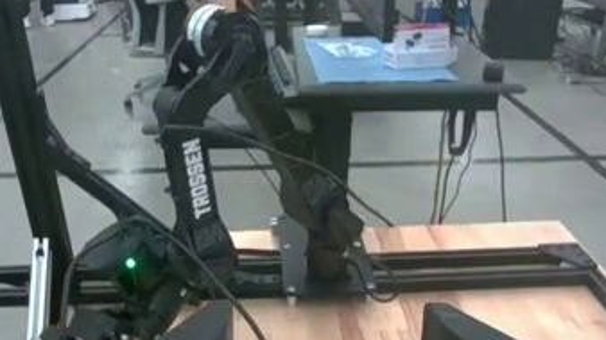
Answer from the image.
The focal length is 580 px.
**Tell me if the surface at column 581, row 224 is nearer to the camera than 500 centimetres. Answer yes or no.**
Yes

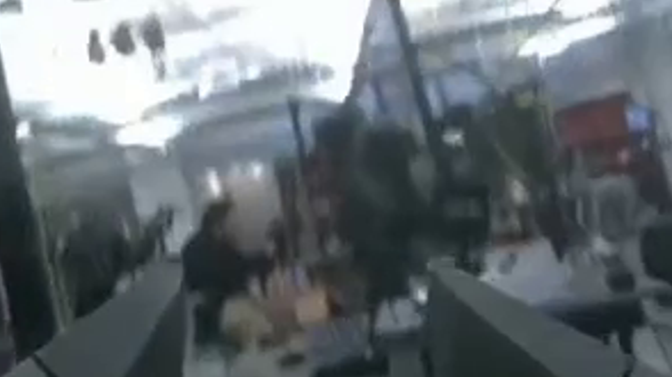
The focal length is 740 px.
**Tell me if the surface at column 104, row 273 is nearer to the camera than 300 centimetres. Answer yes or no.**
No

